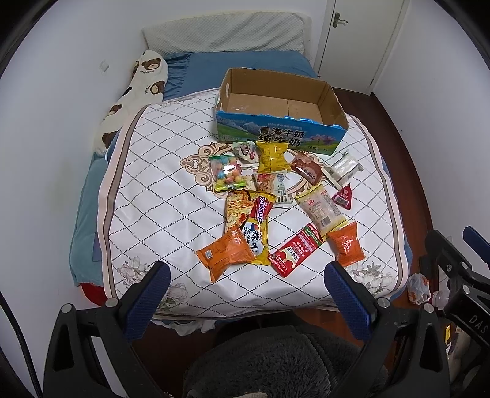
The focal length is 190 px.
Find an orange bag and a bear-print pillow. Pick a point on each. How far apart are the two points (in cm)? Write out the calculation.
Orange bag: pixel (225, 252), depth ≈ 36.0 cm
Bear-print pillow: pixel (134, 91), depth ≈ 97.1 cm
Offset across the image ≈ 118.5 cm
Depth offset = 97.1 - 36.0 = 61.1 cm
Straight-line distance = √(offset across the image² + depth offset²) = √(118.5² + 61.1²) = 133.3 cm
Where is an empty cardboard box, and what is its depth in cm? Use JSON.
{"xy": [280, 111], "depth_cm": 47.2}
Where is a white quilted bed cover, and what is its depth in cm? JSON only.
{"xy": [159, 208], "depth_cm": 38.2}
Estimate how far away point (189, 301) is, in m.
0.355
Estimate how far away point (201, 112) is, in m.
0.480
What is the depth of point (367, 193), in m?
0.396
